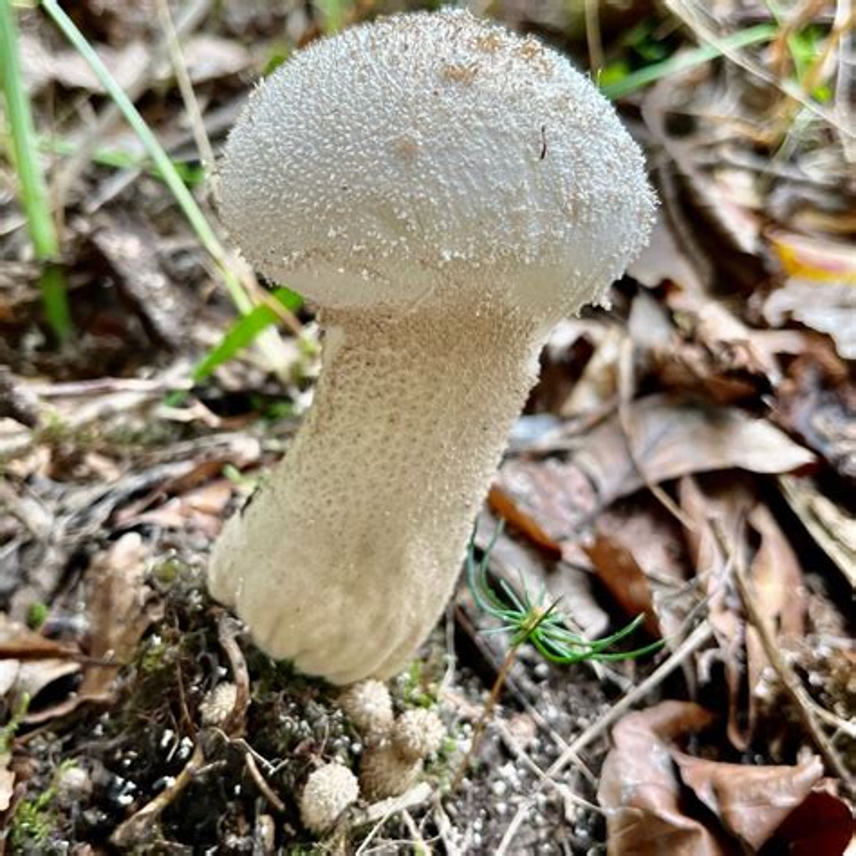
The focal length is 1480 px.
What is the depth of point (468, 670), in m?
0.225
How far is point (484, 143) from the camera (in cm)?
15.6
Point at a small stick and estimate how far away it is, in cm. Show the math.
Pixel: (156, 804)
Endpoints: (118, 846), (204, 753)
Span in the image = √((204 − 118)² + (846 − 753)²) = 127 px
Actual span ≈ 1.6 cm
Distance from the camera = focal length × actual span / span in the image = 1480 × 1.6 / 127 = 18.6 cm
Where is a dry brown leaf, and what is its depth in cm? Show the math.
Pixel: (620, 475)
Endpoints: (493, 504), (772, 425)
Span in the image = √((772 − 493)² + (504 − 425)²) = 290 px
Actual span ≈ 5.1 cm
Distance from the camera = focal length × actual span / span in the image = 1480 × 5.1 / 290 = 26.0 cm
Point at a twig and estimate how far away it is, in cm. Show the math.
Pixel: (631, 434)
Endpoints: (625, 336), (687, 530)
Span in the image = √((687 − 625)² + (530 − 336)²) = 204 px
Actual span ≈ 3.8 cm
Distance from the camera = focal length × actual span / span in the image = 1480 × 3.8 / 204 = 27.6 cm
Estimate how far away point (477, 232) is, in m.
0.157
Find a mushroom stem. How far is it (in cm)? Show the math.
Pixel: (380, 484)
Endpoints: (286, 658), (488, 289)
Span in the image = √((488 − 286)² + (658 − 289)²) = 421 px
Actual span ≈ 5.3 cm
Distance from the camera = focal length × actual span / span in the image = 1480 × 5.3 / 421 = 18.6 cm
